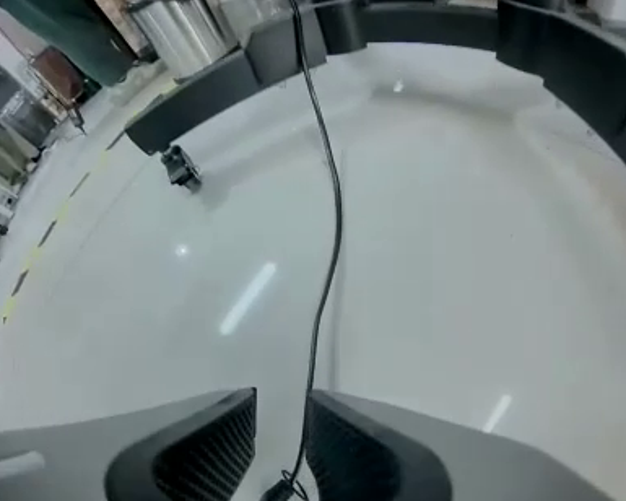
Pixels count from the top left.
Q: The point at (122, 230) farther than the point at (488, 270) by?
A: From the viewpoint, the point at (122, 230) is farther than the point at (488, 270) by approximately 16.4 cm.
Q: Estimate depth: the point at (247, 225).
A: The depth of the point at (247, 225) is 26.9 cm.
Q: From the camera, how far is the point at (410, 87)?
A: From the lens, the point at (410, 87) is about 32.3 cm away.
